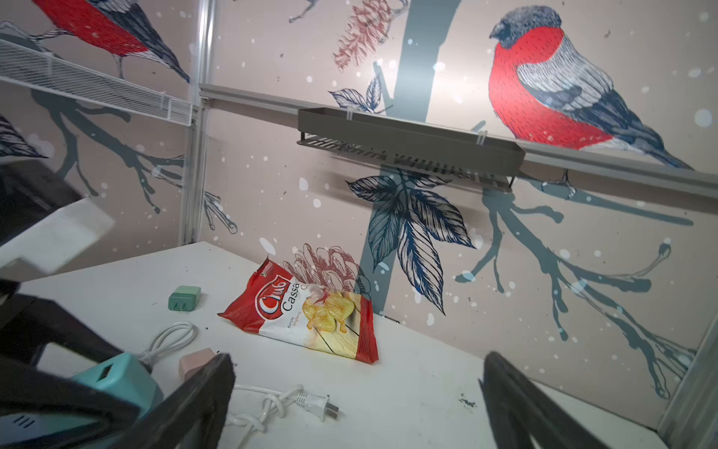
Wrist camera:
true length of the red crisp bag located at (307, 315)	26.7 cm
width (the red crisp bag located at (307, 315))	11.6 cm
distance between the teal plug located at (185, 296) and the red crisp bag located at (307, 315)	23.0 cm
